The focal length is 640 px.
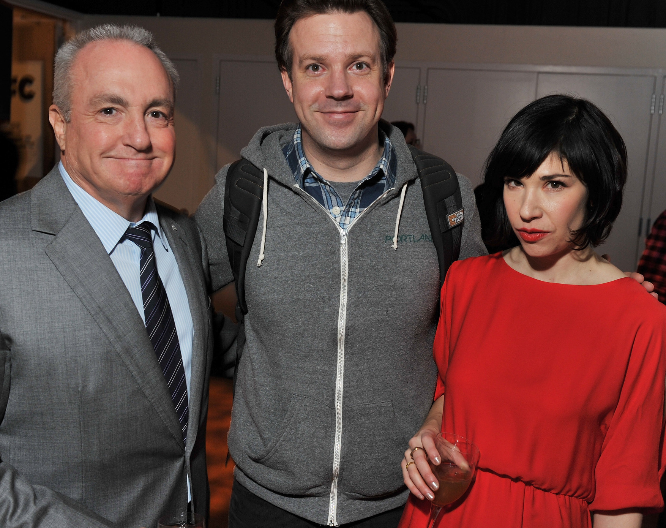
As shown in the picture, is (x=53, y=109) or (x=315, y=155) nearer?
(x=53, y=109)

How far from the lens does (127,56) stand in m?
1.39

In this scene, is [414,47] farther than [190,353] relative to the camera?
Yes

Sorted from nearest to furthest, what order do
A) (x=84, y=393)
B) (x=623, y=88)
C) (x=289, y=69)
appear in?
(x=84, y=393) → (x=289, y=69) → (x=623, y=88)

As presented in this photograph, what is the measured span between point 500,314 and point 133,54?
1010 millimetres

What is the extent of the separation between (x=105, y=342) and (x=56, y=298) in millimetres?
132

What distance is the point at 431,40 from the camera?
660 cm

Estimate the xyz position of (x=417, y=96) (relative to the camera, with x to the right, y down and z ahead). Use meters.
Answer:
(0.88, -1.75, 6.67)

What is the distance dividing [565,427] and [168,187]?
21.4 feet

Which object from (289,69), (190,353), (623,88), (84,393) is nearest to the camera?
(84,393)

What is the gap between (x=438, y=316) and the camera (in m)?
1.80

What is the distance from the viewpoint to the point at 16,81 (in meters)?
7.32

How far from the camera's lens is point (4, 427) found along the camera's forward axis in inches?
49.0

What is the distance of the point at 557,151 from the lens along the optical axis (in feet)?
4.40

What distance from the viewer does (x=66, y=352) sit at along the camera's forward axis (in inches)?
49.0

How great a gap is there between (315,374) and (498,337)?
46 centimetres

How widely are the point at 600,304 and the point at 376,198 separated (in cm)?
64

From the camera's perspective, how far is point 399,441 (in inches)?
65.3

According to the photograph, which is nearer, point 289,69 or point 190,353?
point 190,353

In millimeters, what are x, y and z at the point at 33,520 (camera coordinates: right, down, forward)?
(-553, 474, 1157)

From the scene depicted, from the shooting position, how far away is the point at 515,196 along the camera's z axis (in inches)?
55.2

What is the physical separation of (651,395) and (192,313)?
3.32 ft

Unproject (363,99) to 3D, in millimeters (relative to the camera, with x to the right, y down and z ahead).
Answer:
(80, -434, 1678)
